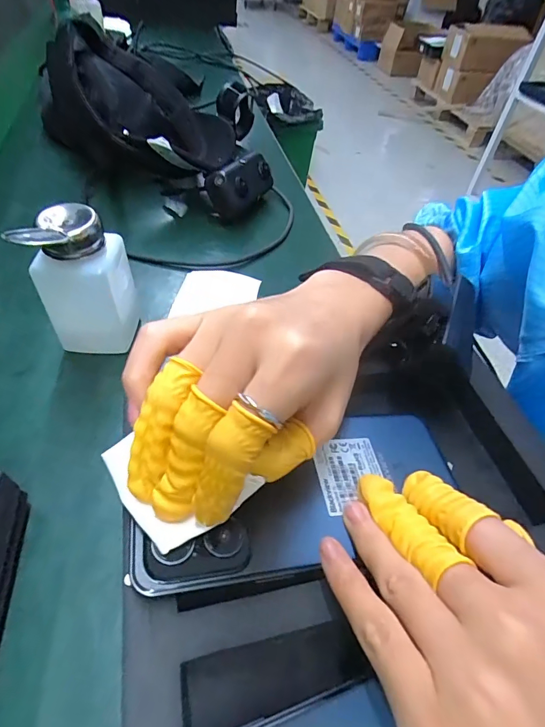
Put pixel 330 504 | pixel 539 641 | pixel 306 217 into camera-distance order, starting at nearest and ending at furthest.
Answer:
pixel 539 641 < pixel 330 504 < pixel 306 217

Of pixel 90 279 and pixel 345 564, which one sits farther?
pixel 90 279

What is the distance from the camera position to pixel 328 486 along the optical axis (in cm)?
19.5

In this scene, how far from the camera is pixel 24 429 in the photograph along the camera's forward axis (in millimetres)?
272

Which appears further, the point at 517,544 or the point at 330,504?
the point at 330,504

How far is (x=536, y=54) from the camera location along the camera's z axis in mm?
1803

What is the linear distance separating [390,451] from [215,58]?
101.6cm

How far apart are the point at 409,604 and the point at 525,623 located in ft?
0.12

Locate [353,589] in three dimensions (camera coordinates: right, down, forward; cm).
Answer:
(2.9, 8.0, 14.3)

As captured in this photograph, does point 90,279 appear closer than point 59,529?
No

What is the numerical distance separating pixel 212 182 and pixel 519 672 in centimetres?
44.4

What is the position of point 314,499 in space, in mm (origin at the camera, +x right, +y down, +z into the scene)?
(20, 65, 191)

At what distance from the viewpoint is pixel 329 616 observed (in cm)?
15.8

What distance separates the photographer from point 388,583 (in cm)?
14.8

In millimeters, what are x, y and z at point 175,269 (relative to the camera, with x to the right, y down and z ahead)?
(-97, -94, 399)

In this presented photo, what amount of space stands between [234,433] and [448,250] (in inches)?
9.23

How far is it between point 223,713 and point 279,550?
0.06 m

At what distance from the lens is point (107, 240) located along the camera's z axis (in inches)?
11.17

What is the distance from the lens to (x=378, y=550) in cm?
16.3

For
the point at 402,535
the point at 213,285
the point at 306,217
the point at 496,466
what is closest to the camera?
the point at 402,535

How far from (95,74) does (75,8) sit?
62.2 centimetres

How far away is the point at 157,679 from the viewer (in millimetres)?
141

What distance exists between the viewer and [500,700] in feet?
0.34
